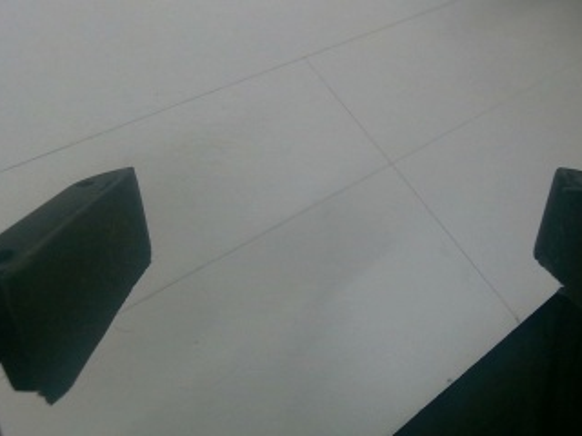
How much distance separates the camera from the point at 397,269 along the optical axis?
0.198m

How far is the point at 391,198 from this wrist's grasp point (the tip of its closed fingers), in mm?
118

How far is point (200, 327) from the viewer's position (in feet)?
0.583

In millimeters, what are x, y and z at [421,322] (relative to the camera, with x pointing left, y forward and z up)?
(-63, 187, -51)

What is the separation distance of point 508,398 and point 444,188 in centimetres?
11.2

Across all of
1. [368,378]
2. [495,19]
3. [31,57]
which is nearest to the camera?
[368,378]

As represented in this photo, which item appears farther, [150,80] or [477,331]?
[150,80]

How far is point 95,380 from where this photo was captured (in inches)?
6.50

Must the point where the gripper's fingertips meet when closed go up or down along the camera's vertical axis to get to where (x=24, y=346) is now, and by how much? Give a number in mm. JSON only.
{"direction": "down", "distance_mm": 23}

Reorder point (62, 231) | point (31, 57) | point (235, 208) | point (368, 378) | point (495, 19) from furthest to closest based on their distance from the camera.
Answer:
1. point (495, 19)
2. point (31, 57)
3. point (235, 208)
4. point (368, 378)
5. point (62, 231)

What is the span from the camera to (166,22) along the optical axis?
256 mm

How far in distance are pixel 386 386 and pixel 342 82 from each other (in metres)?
0.178

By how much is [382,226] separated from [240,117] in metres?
0.102

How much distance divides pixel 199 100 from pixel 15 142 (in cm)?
9.5

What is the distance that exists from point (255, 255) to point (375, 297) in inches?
2.45

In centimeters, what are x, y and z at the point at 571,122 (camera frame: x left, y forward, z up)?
(-19.1, 25.4, 6.5)

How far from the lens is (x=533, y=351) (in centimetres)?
18.6

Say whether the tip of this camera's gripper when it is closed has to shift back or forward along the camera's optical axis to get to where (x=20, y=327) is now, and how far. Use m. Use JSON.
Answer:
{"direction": "back", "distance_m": 0.050}

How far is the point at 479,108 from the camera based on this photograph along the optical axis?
251 millimetres

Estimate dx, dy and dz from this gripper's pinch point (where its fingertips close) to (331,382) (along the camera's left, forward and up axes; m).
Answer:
(-0.006, 0.065, -0.077)

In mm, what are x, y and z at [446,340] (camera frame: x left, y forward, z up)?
(-75, 185, -59)

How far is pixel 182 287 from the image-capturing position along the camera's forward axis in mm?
185

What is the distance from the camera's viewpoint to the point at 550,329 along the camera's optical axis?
191 mm

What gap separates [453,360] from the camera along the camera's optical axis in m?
0.181

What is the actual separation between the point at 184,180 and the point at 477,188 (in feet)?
0.541

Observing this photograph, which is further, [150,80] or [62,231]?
[150,80]

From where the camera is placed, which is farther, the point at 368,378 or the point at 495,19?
the point at 495,19
